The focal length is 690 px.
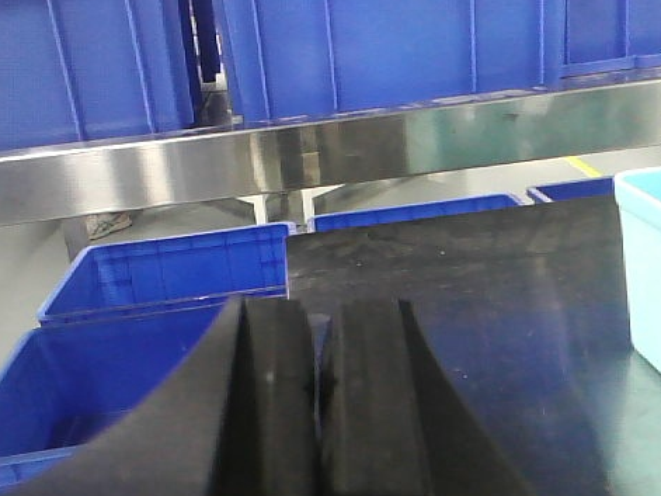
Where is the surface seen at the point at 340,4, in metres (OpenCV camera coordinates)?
(0.010, -0.225, 0.629)

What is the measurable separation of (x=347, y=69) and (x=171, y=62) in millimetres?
165

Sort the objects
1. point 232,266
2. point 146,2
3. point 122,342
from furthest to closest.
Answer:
point 232,266 > point 122,342 > point 146,2

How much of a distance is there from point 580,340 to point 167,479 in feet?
1.350

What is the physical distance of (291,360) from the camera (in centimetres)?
10.3

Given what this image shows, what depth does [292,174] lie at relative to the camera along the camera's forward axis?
62.1 centimetres

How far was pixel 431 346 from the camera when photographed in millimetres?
451

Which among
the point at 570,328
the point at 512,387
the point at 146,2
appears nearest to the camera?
the point at 512,387

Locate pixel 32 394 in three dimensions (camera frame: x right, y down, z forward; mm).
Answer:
(-427, 209, 1006)

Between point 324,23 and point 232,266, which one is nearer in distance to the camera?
point 324,23

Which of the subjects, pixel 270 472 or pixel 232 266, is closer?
pixel 270 472

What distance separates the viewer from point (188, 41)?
0.675 m

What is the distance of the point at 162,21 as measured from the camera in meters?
0.607

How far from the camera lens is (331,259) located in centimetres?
58.7

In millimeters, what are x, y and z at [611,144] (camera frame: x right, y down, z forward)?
(252, -94, 634)

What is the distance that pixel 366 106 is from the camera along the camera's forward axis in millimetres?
665

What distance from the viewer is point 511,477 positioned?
83mm

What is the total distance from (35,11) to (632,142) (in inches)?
21.30

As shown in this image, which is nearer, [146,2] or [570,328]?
[570,328]

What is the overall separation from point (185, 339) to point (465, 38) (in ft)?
2.216

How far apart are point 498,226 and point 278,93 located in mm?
238

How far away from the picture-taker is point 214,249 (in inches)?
53.81

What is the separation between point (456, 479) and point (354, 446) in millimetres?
12
